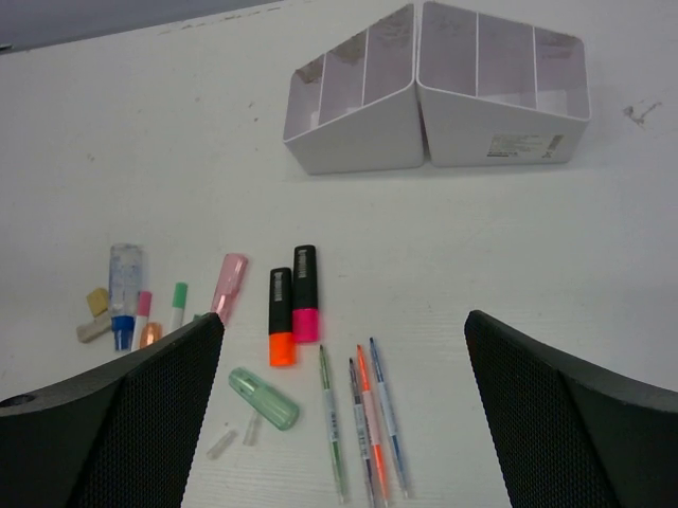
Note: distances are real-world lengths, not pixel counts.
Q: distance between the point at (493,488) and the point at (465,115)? They're about 12.7 inches apart.
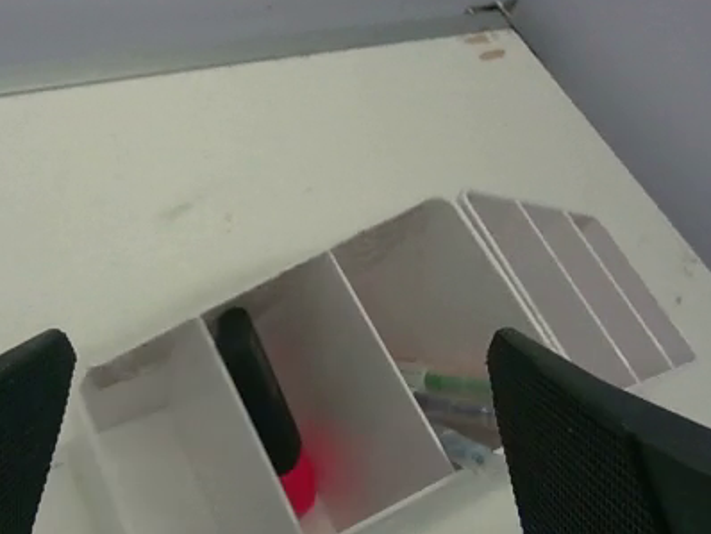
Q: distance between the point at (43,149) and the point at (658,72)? They're about 18.0 inches apart.
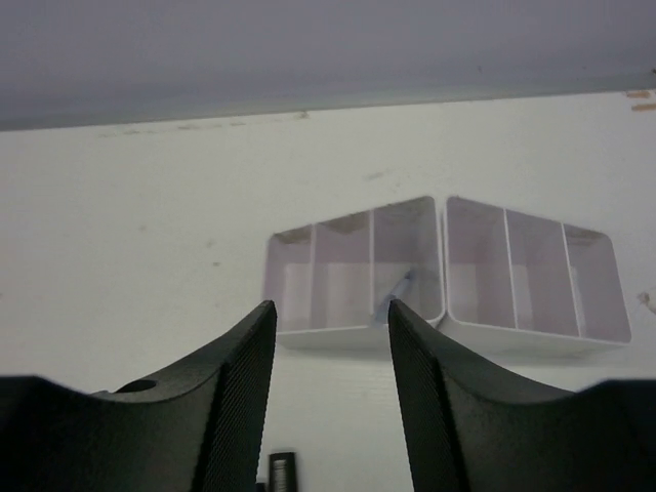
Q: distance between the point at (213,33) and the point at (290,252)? They're about 10.9 inches apart.
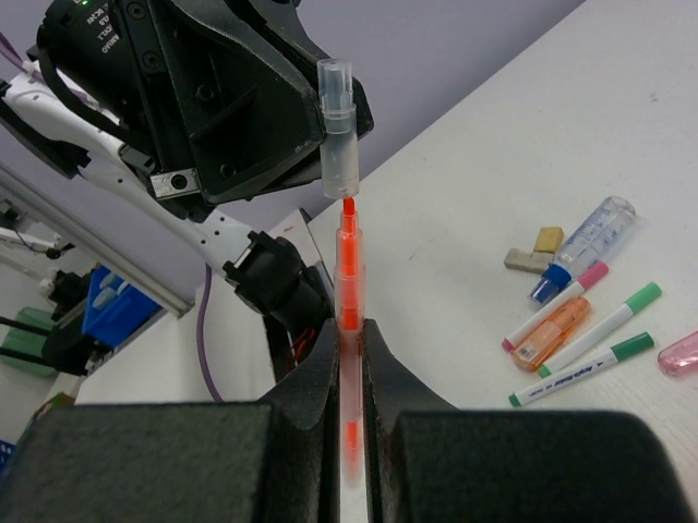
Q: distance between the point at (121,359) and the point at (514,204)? They're about 31.9 inches apart.
